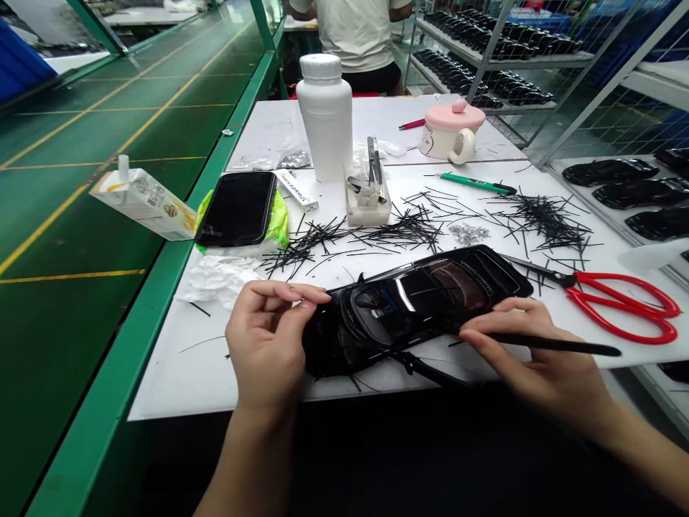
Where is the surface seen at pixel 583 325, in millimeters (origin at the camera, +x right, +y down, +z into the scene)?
(252, 93, 220)

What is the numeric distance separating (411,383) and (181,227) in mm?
370

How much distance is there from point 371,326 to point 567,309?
0.736ft

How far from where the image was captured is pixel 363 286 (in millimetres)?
226

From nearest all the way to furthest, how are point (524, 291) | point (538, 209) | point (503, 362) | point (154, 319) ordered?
point (503, 362)
point (524, 291)
point (154, 319)
point (538, 209)

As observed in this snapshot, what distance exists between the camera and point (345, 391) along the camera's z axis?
0.21 m

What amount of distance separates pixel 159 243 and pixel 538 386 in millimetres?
471

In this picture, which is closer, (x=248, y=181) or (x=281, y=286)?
(x=281, y=286)

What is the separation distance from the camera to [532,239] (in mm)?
292

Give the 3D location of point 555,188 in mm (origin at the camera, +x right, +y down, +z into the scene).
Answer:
(361, -159, 359)

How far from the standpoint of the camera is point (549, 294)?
24.5 centimetres

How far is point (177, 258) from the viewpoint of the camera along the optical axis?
330 mm

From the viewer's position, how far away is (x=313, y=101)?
0.28 m

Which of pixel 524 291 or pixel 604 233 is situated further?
pixel 604 233

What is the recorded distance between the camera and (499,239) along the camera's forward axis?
0.979 ft

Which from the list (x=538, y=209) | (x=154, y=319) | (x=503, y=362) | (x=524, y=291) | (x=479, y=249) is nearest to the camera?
(x=503, y=362)

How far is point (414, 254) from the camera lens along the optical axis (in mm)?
290

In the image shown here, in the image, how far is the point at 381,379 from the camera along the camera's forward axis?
0.21 meters

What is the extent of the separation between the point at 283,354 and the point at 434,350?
5.93 inches

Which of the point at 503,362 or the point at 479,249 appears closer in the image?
the point at 503,362

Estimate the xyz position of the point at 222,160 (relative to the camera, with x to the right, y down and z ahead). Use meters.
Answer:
(-0.242, -0.260, 0.480)

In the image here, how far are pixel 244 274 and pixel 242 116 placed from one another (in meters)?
0.64

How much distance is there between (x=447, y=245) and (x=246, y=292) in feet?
0.82
